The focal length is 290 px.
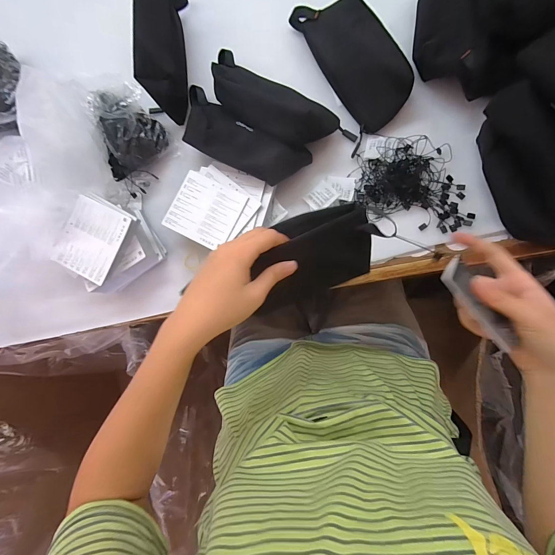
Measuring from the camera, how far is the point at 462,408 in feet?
1.98

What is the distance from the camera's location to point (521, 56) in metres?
0.30

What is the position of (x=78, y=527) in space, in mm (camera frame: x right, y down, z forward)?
(-165, 207, 247)

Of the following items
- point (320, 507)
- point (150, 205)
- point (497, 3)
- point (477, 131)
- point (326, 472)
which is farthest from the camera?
point (150, 205)

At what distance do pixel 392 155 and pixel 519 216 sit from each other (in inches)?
6.88

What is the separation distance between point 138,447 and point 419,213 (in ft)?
1.41

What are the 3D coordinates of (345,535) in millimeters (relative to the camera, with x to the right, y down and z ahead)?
(47, 178, 202)

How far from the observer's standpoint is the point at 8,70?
1.614 ft

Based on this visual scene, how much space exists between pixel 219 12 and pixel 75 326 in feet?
1.84

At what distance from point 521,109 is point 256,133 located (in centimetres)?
31.1

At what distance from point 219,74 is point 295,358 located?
40.5 centimetres

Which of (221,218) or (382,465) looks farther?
(221,218)

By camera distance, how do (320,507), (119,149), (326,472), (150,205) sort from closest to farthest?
(320,507) → (326,472) → (119,149) → (150,205)

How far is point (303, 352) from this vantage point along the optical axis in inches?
16.41

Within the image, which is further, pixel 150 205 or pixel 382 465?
pixel 150 205

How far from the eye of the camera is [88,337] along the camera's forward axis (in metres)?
0.69

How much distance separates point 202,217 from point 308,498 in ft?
1.14

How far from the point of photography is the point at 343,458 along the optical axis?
10.65 inches

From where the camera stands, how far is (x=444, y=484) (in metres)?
0.24

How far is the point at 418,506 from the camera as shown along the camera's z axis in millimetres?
216

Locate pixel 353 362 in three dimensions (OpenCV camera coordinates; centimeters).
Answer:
(10.6, 11.8, 40.5)

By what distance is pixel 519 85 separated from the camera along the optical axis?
30.9 centimetres

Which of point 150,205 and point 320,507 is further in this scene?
point 150,205
